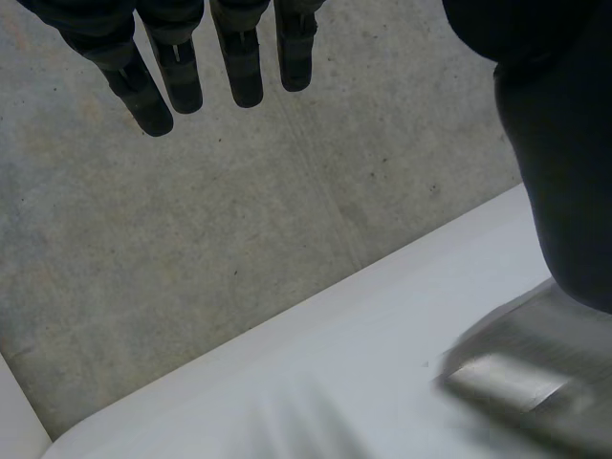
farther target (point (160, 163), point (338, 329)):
point (160, 163)
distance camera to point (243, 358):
53 centimeters
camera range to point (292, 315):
62 centimeters
